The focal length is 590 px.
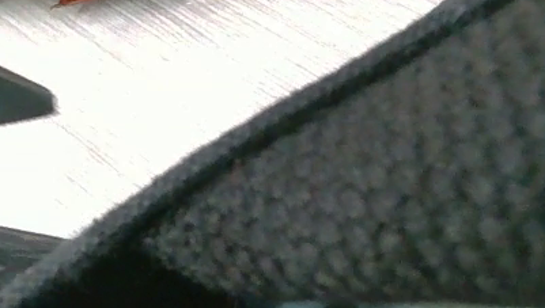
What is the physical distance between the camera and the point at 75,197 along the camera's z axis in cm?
41.6

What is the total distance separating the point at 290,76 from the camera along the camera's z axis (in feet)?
1.344

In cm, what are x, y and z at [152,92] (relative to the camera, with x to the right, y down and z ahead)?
(-8.6, -4.4, 42.7)

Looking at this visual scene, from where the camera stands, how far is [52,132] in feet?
1.425

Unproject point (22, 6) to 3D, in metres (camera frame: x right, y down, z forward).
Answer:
(-0.198, -0.117, 0.470)

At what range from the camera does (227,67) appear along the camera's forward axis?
42.1cm

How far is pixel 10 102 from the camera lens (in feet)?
0.890

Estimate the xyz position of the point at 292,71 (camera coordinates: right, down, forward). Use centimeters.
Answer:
(1.4, -5.7, 41.0)

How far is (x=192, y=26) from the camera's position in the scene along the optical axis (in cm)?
43.5

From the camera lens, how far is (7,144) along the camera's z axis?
43.9 centimetres

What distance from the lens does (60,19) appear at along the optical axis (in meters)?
0.459

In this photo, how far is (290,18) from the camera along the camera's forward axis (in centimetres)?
42.2
